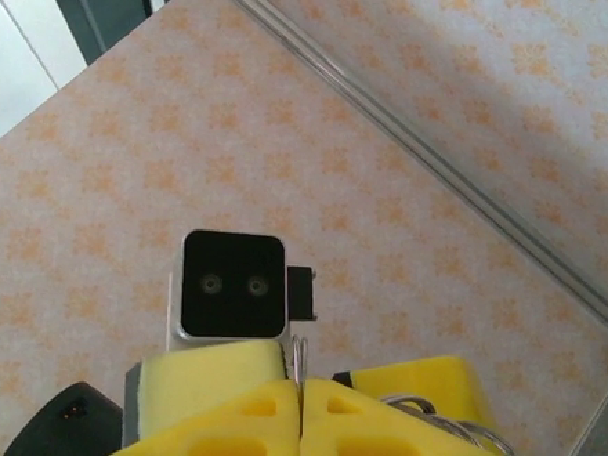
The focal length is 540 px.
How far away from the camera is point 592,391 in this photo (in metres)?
0.859

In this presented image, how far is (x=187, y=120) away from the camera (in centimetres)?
87.3

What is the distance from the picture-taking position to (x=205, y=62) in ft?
2.954

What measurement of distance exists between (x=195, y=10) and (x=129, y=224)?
393 millimetres

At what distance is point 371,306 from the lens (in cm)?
84.4

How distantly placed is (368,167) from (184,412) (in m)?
0.801

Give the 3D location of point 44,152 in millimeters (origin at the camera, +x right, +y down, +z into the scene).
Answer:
(-402, -117, 831)

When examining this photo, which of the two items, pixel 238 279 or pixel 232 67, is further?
pixel 232 67

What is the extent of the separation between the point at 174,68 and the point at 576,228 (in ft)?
2.244

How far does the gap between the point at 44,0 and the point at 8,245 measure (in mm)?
1907

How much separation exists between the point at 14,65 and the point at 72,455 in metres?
2.590

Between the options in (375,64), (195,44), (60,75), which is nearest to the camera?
(375,64)

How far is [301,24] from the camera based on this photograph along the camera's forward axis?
35.52 inches

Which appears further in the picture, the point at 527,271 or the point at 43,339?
the point at 527,271

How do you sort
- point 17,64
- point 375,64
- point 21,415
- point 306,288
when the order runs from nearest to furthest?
point 306,288 < point 21,415 < point 375,64 < point 17,64

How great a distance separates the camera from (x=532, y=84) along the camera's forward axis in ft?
2.141

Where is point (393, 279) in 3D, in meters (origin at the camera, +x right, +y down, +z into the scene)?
(0.141, 0.081, 0.859)

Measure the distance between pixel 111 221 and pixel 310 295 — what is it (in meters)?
0.661

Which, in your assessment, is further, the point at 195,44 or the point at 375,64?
the point at 195,44

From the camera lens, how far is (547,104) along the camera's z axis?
25.91 inches

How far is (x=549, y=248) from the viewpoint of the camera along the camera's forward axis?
87.4cm

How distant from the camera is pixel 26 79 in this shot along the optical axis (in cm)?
249.9

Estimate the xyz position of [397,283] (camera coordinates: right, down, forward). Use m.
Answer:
(0.147, 0.088, 0.857)
